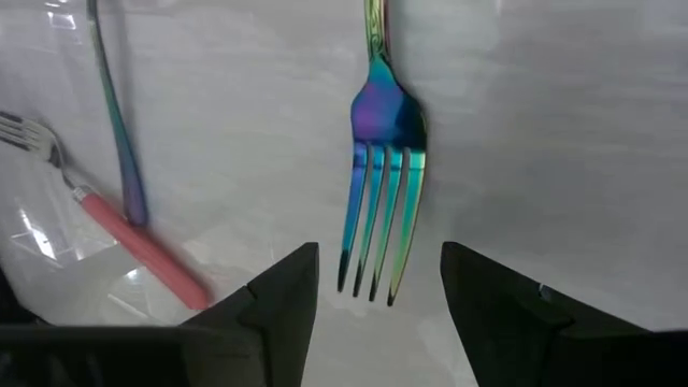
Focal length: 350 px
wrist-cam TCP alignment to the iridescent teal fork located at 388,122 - Right by 0.3 cm, up by 3.9 cm.
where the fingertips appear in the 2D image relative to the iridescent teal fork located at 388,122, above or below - Below.
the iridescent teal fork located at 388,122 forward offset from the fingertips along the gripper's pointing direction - 1.2 cm.
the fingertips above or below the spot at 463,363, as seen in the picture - Above.
